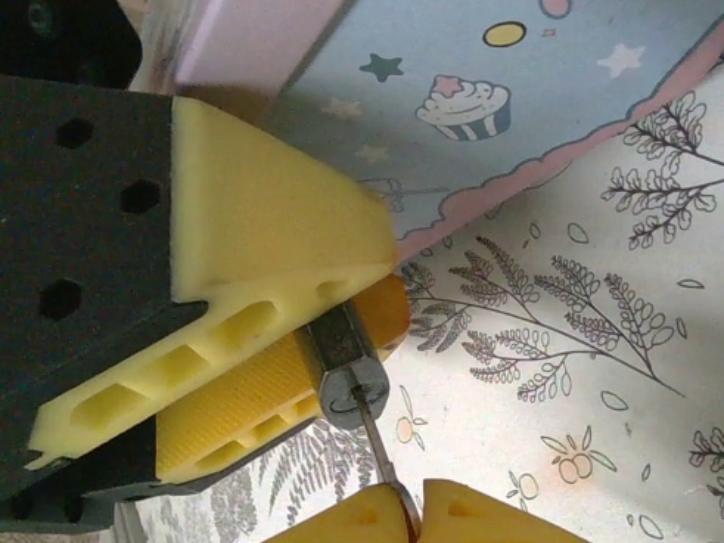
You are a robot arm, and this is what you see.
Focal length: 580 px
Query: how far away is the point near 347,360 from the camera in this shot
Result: 9.8 centimeters.
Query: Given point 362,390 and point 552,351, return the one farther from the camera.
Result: Point 552,351.
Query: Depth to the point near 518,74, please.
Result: 9.7 centimeters.
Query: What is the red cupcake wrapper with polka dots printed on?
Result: The printed cupcake's wrapper is striped in blue and white, not red with polka dots, and it is on a light blue background.
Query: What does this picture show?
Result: Black and yellow gripper fingers hold a dark object with a thin metal piece sticking out, above a surface with a leafy pattern and beside a pastel item decorated with a cupcake and stars.
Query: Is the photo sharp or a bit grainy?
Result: It is a bit grainy and soft, though the main shapes are still clear.
